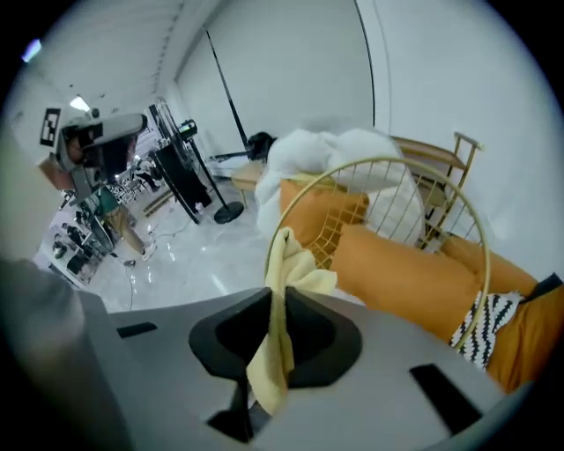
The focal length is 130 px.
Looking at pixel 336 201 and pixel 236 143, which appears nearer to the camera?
pixel 336 201

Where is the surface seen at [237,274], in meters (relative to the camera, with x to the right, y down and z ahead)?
(-0.380, 0.423, 1.011)

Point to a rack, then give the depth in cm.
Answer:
[181,172], 149.4 cm

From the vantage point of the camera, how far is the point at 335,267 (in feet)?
1.172

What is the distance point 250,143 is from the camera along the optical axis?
5.005 feet

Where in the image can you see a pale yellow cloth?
(295, 264)

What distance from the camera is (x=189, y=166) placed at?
1.175 metres

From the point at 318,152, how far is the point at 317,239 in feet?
1.257

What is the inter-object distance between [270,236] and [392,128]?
1123 mm

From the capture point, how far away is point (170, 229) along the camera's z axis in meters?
1.681

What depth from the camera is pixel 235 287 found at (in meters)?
0.931

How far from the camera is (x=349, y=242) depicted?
32.9 centimetres

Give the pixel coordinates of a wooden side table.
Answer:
(427, 151)

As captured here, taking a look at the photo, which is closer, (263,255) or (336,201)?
(336,201)

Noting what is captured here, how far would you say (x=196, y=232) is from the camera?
152.0cm

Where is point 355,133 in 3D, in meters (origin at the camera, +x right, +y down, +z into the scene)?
(0.242, -0.303, 0.368)

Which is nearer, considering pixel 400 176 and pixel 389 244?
pixel 389 244

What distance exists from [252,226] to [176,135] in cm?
121.3

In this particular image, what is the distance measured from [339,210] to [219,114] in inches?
101.58

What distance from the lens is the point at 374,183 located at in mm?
419
